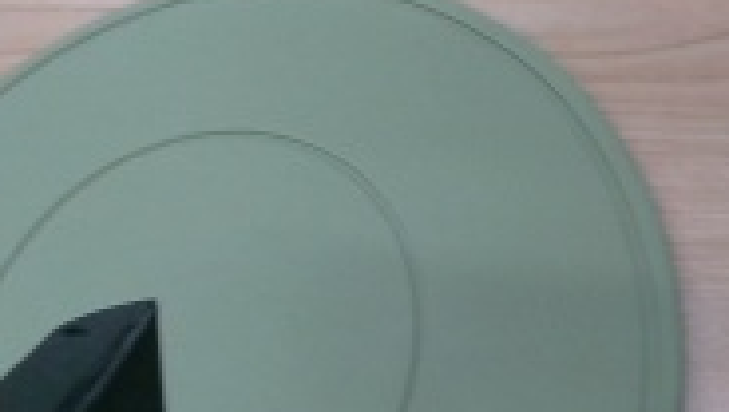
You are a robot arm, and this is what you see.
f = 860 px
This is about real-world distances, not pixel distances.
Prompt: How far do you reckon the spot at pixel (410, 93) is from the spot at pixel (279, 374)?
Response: 5.6 centimetres

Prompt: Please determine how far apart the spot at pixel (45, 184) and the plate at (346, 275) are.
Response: 6.7 centimetres

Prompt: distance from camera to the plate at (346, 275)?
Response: 14.4 centimetres

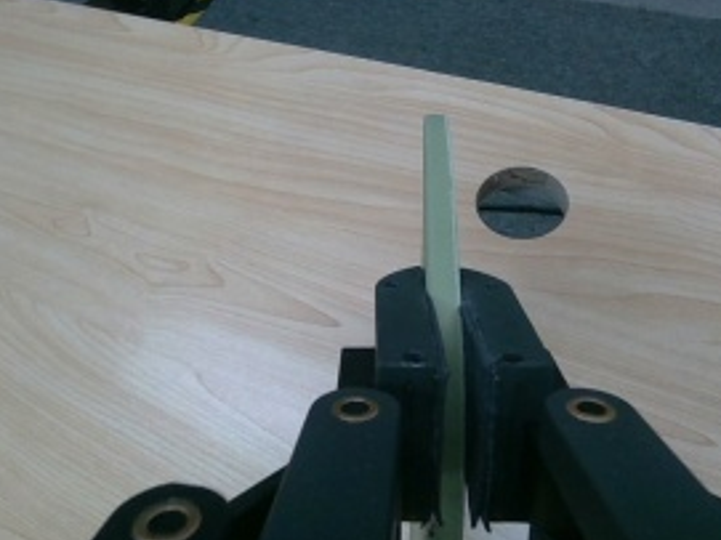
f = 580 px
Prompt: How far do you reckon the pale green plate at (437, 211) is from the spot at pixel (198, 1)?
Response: 163.6 centimetres

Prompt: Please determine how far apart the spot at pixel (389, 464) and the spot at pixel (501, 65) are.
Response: 128.5 centimetres

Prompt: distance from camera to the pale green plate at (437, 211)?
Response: 11.8 centimetres

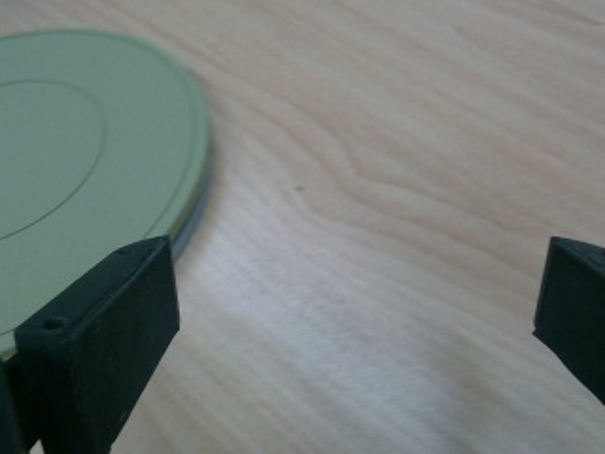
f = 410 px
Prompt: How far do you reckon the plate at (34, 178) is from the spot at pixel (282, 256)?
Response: 9.9 centimetres

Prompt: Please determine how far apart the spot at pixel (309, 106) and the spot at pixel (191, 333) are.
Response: 10.9 centimetres

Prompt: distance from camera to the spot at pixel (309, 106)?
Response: 18.5 centimetres

